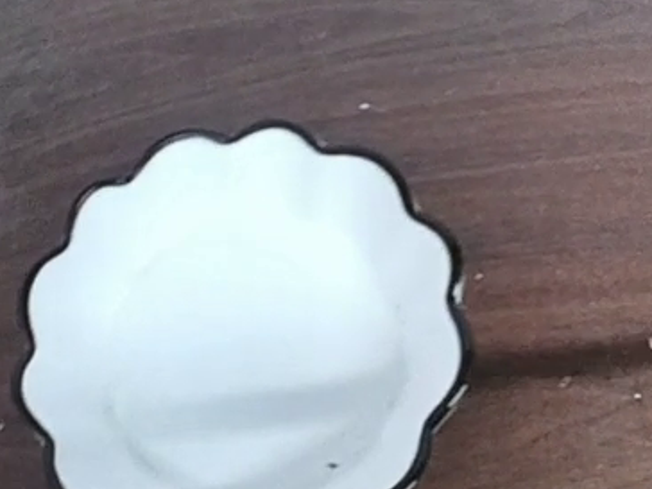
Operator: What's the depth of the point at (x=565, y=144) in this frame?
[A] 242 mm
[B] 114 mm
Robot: A
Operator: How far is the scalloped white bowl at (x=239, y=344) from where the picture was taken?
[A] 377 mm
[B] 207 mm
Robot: B
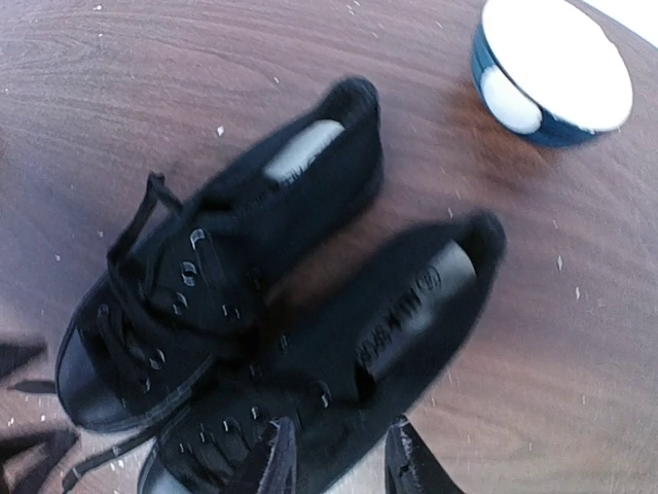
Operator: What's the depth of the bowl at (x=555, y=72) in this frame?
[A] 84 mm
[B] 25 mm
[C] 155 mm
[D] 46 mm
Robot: C
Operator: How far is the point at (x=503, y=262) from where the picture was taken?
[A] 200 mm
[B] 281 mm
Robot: A
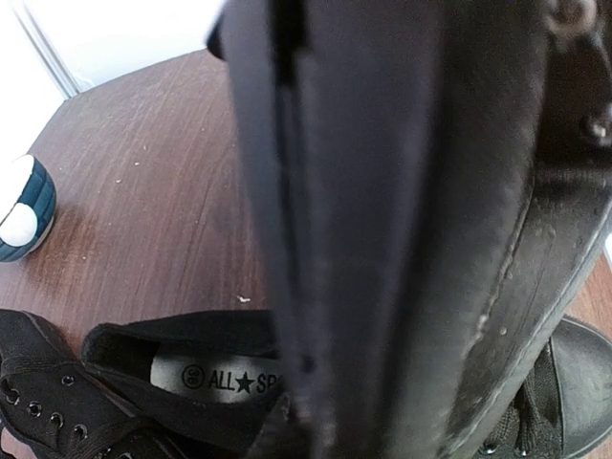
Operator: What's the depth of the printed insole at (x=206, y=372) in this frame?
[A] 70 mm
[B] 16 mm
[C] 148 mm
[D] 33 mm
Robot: C
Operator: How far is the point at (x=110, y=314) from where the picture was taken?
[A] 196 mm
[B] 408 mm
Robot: A
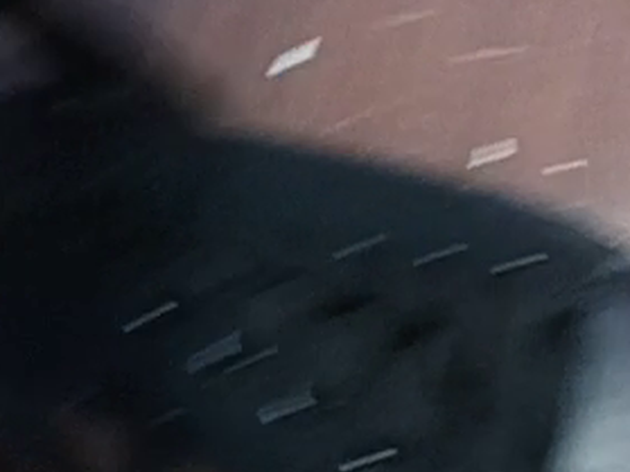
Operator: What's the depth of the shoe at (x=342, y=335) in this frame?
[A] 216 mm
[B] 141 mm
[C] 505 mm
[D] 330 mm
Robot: B
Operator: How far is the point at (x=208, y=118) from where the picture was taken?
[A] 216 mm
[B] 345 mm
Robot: A
